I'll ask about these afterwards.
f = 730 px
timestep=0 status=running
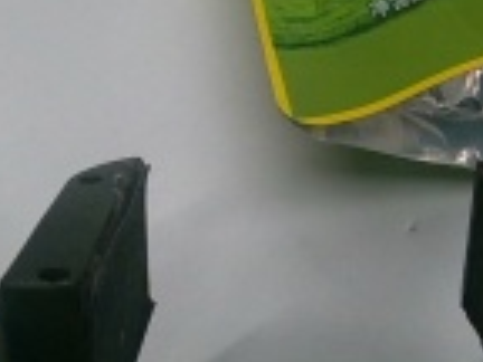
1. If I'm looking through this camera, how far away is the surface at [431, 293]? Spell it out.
five inches
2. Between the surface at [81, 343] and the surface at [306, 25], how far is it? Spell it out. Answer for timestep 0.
three inches
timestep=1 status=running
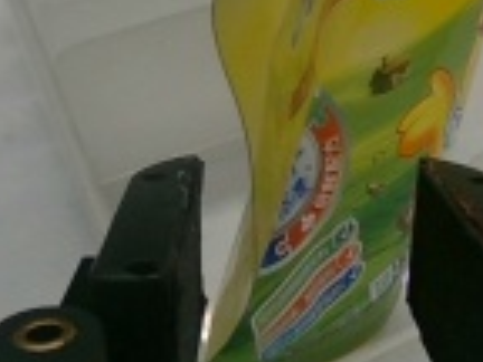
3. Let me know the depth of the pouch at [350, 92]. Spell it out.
six inches
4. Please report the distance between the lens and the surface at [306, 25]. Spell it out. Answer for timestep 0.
five inches
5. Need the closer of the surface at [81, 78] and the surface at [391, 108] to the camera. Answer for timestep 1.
the surface at [391, 108]
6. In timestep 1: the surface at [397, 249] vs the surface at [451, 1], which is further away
the surface at [397, 249]
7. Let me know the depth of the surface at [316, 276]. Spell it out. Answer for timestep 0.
five inches
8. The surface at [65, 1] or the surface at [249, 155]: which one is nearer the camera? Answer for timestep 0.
the surface at [249, 155]
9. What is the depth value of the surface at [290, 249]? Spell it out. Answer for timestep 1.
six inches
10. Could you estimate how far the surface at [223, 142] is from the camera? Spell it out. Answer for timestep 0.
six inches
